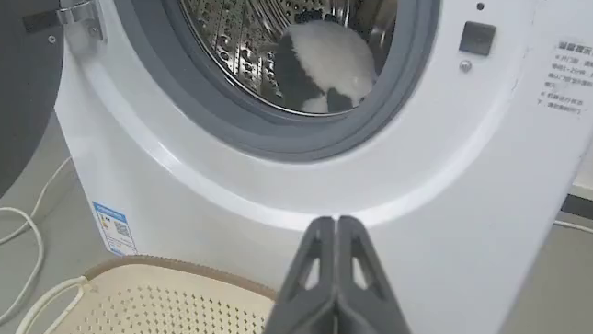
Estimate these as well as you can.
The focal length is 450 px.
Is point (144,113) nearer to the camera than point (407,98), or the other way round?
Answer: point (407,98)
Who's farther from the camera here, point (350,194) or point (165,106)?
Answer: point (165,106)
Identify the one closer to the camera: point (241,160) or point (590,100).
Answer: point (590,100)
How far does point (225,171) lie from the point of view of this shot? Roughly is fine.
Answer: about 545 millimetres
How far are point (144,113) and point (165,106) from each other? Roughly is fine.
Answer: about 39 millimetres
